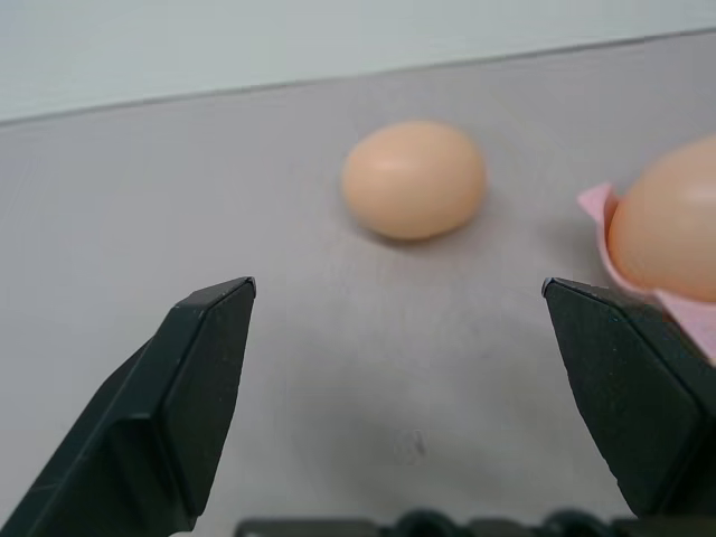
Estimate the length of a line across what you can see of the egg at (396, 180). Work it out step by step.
Actual span ≈ 5.2 cm
Endpoints: (341, 180), (486, 180)
Apparent span = 486 − 341 = 145 px
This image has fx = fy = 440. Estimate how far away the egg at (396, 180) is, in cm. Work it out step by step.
Depth = focal length × actual span ÷ apparent span = 440 × 5.2 ÷ 145 = 15.8 cm
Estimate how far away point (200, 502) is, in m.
0.071
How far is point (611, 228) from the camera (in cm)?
13.3
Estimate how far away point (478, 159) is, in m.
0.157
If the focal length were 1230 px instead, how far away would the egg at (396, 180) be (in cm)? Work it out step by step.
Depth = focal length × actual span ÷ apparent span = 1230 × 5.2 ÷ 145 = 44.1 cm
